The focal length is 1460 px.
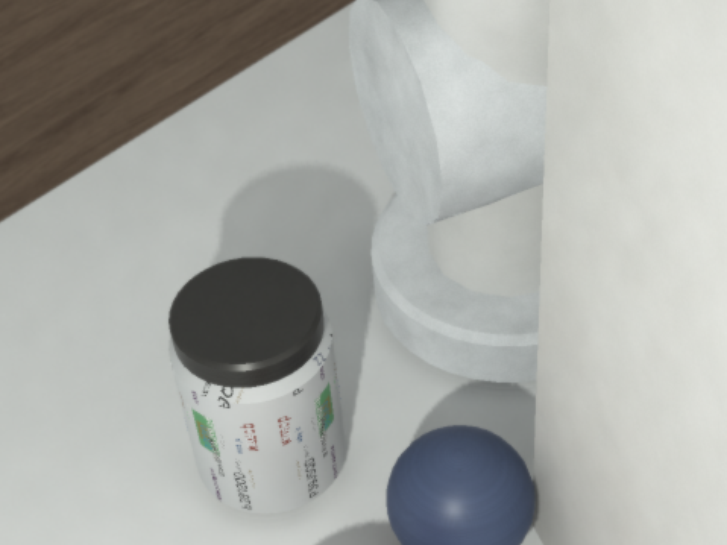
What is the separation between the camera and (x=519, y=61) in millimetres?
608

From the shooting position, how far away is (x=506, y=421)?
0.709 meters

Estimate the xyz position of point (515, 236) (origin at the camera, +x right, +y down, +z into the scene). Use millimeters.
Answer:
(71, -17, 689)

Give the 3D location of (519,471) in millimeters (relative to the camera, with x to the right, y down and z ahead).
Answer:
(67, 85, 624)

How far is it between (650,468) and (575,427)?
0.067m

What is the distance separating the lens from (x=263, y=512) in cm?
67.2

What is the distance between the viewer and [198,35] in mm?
2224

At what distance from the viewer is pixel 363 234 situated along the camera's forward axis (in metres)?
0.805

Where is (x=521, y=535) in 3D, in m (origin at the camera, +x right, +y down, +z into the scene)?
(0.068, 0.112, 0.623)

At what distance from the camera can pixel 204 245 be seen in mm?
808

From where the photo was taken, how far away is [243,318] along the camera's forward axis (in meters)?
0.622

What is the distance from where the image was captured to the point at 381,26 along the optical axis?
0.634 meters

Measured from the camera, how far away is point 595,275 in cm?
49.3

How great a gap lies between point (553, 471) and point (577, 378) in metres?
0.079
